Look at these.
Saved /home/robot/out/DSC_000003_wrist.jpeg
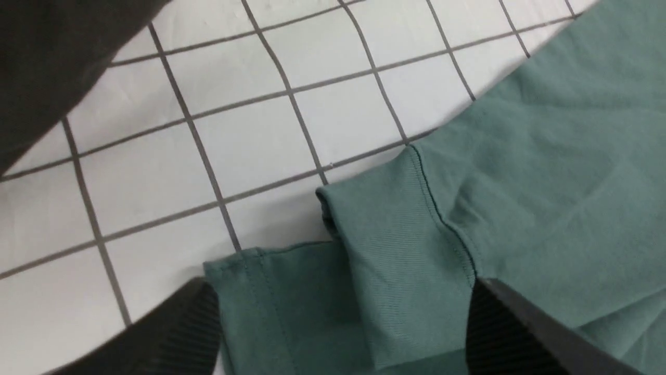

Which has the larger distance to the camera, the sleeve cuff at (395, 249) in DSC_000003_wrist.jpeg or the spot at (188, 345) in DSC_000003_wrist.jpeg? The sleeve cuff at (395, 249) in DSC_000003_wrist.jpeg, I'd say.
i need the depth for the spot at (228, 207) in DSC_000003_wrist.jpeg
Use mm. It's 202 mm away.
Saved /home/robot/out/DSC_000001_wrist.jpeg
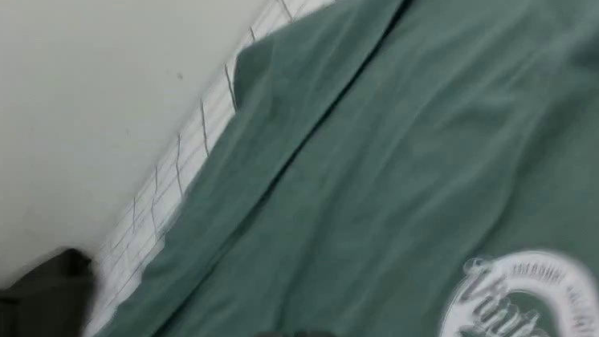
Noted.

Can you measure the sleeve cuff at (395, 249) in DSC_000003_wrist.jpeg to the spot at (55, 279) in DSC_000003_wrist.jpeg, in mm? It comes to 132 mm.
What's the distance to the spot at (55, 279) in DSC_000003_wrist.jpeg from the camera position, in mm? It's about 179 mm away.
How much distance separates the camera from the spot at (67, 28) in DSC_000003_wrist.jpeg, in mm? It's roughly 165 mm from the lens.
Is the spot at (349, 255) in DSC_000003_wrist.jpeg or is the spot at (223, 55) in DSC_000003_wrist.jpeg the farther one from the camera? It's the spot at (223, 55) in DSC_000003_wrist.jpeg.
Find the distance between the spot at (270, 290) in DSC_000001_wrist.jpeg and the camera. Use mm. About 464 mm.
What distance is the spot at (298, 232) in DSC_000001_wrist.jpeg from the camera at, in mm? Maybe 467 mm.
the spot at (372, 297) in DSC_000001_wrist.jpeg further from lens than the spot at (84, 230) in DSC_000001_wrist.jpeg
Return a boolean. false
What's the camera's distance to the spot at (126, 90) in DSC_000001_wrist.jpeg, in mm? Roughly 780 mm from the viewpoint.
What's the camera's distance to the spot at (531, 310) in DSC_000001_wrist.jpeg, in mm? It's 289 mm away.
